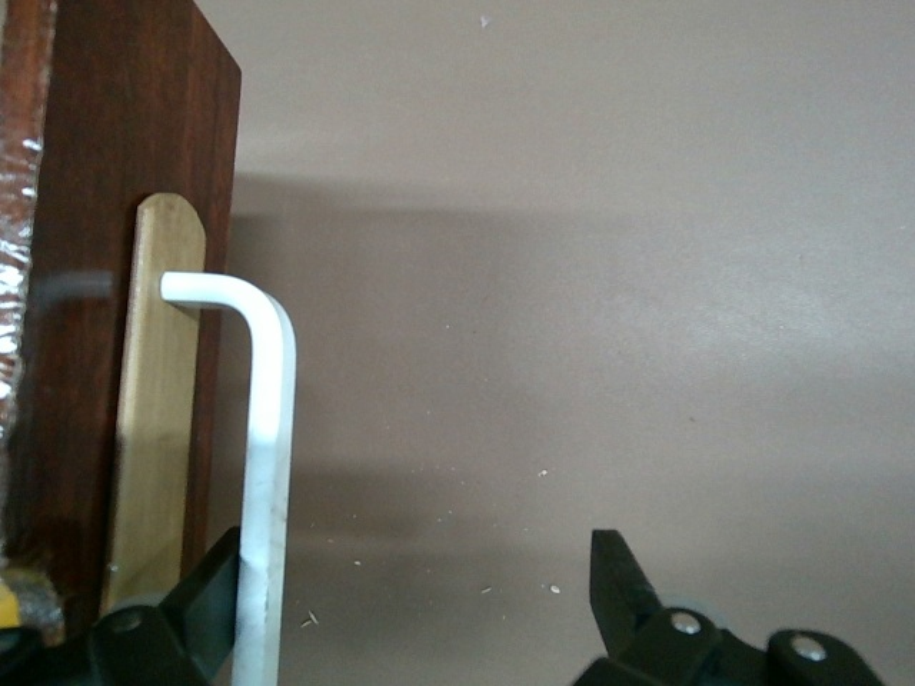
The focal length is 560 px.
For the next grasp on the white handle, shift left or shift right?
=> left
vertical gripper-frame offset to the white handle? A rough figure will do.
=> 10 millimetres down
